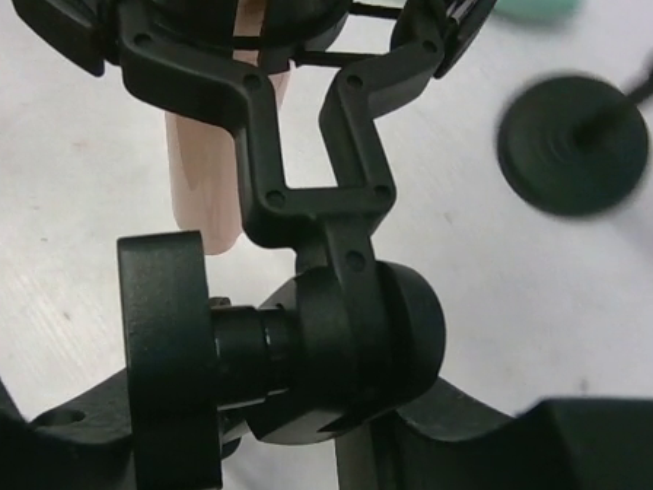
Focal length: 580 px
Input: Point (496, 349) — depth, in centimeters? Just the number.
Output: 39.4
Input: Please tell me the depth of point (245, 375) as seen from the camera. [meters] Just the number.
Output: 0.081
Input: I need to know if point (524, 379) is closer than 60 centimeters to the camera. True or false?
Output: true
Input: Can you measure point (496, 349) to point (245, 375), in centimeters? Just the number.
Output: 34.1
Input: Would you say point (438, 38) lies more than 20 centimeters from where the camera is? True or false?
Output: false
